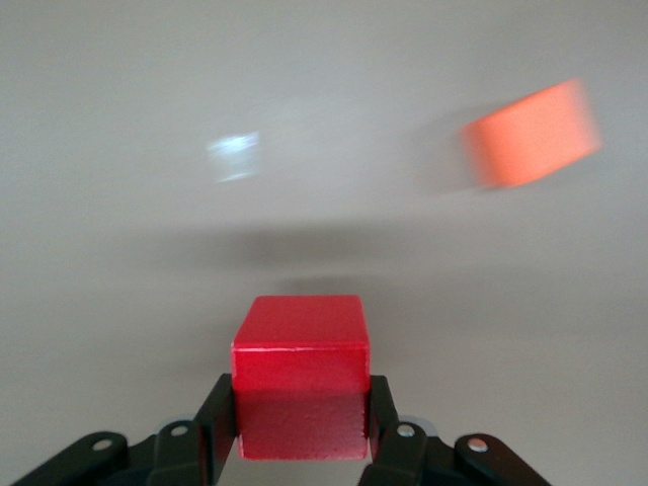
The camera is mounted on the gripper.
Quick one: point [613, 311] or point [249, 322], which is farther out from the camera? Point [613, 311].
what is distance of point [83, 384] to the camera Around 31.0 cm.
In this image, is point [334, 379] over 9 cm away from the camera? Yes.
Looking at this photo, what's the depth of point [360, 267]? Around 30.7 cm.
